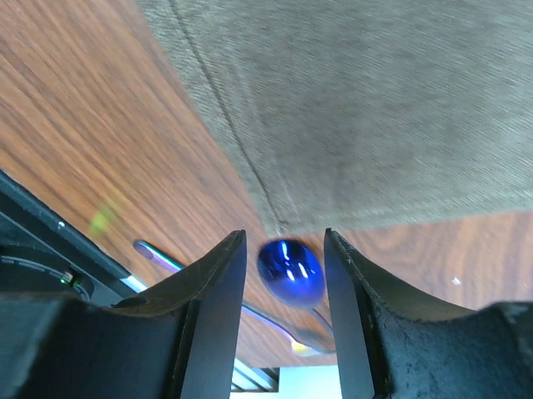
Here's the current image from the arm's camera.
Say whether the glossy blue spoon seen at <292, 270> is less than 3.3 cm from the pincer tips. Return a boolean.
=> False
